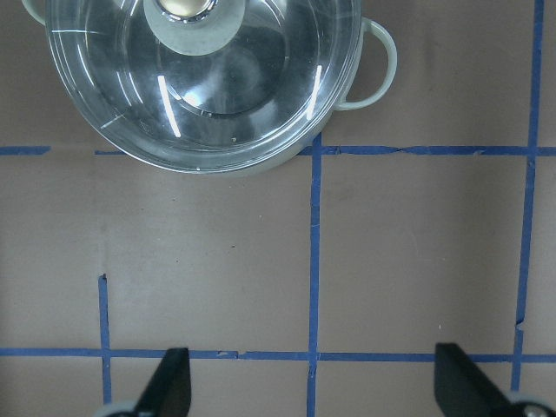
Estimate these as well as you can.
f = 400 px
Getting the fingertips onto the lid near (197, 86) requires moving 99 millimetres to the left, 161 millimetres up and 273 millimetres forward.
